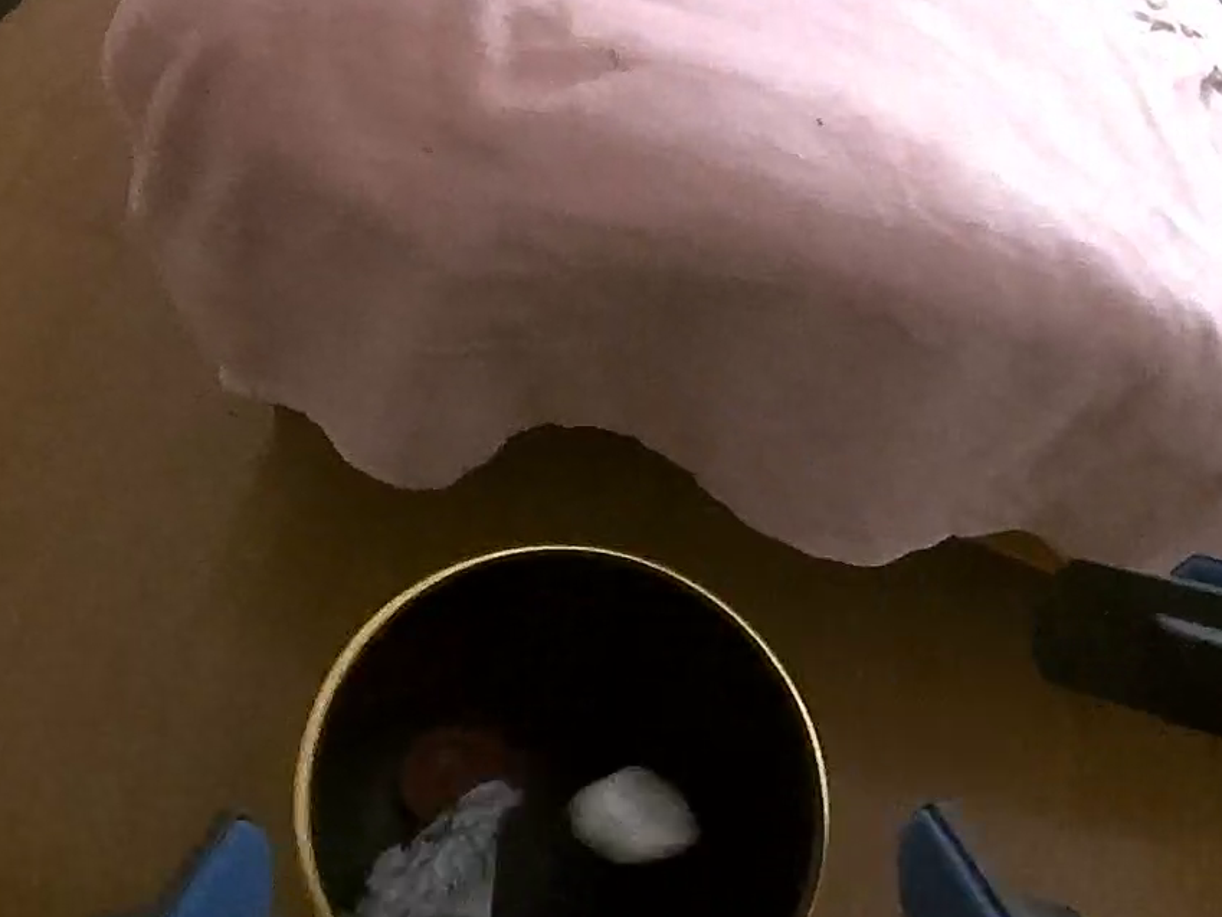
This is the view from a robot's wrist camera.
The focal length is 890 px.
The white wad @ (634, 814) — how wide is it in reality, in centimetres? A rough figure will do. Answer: 7 cm
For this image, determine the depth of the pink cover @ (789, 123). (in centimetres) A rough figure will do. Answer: 30 cm
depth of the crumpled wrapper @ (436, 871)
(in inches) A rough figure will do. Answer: 19 in
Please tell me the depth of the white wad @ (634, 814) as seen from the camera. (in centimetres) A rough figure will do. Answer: 52 cm
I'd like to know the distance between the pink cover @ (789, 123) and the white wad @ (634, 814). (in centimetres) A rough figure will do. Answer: 39 cm
